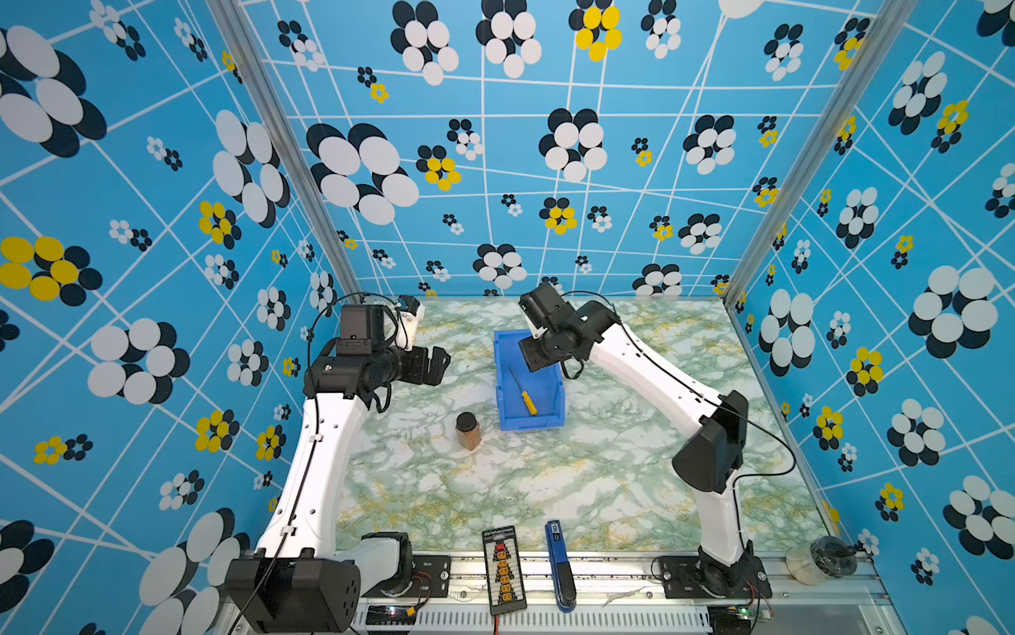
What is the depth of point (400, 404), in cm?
99.9
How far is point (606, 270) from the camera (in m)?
1.198
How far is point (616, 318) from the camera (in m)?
0.585
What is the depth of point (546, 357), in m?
0.730
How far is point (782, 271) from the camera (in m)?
1.017
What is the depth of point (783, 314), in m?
1.015
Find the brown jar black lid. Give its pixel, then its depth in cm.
(468, 428), 85.0 cm
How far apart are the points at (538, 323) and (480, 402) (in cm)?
41.7
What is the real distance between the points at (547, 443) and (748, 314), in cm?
74.2
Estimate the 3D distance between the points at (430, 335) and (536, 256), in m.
0.388
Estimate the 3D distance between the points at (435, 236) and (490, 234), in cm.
15.6
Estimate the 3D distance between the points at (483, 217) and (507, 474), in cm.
66.1
